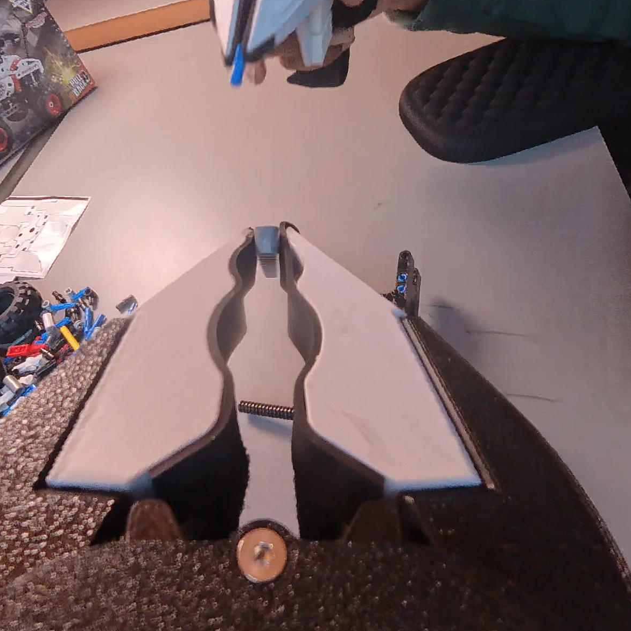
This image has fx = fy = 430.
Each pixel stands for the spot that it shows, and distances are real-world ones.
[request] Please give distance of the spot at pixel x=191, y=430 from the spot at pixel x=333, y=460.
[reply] 0.023 m
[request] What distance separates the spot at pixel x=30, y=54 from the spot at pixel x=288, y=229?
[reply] 0.572 m
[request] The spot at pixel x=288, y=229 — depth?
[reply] 0.135 m
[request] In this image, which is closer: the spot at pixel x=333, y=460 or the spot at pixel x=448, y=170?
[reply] The spot at pixel x=333, y=460
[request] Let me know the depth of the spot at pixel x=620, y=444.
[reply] 0.225 m
